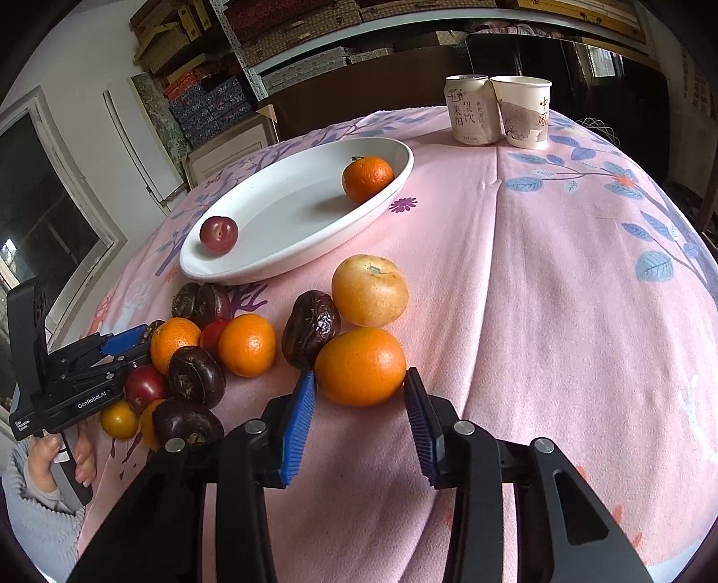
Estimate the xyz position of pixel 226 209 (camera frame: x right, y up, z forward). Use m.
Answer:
(-0.176, 0.126, 0.315)

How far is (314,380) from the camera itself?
0.402 ft

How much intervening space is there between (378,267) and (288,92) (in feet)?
4.085

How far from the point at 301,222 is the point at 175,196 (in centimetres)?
151.5

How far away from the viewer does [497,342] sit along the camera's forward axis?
12.5cm

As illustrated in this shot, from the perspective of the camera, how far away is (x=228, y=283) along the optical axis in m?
0.189

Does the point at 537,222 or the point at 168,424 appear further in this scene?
the point at 537,222

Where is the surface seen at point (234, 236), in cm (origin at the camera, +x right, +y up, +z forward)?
(-12.8, 7.0, 25.2)

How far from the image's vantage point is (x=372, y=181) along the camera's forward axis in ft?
0.674

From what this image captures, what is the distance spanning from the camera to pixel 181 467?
0.056 metres

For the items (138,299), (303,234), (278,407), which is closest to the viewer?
(278,407)

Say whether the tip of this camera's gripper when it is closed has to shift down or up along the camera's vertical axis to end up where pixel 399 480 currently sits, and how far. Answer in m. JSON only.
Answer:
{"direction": "down", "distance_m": 0.037}

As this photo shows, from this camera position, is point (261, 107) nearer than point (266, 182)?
No

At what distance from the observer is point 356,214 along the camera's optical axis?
0.172 m

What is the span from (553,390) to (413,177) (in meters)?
0.235

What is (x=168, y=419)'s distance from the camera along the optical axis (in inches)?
4.39

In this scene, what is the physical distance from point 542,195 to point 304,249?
0.194 meters

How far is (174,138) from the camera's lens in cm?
112.0

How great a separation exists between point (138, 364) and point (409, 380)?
8.24 inches

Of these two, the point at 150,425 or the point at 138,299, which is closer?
the point at 150,425

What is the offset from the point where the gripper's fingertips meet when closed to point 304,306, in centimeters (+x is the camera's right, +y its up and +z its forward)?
(-3.1, 3.6, 1.4)

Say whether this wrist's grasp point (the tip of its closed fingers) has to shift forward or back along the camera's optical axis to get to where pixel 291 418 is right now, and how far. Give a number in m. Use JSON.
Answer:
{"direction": "back", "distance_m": 0.046}

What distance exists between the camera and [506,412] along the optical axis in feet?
0.335

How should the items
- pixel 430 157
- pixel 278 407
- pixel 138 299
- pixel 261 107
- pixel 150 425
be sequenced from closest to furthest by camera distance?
pixel 278 407 → pixel 150 425 → pixel 430 157 → pixel 138 299 → pixel 261 107

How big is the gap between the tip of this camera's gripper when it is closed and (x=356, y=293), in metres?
0.043

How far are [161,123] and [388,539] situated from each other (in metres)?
1.864

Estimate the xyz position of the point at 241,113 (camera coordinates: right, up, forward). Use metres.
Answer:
(-0.618, 0.991, 1.071)
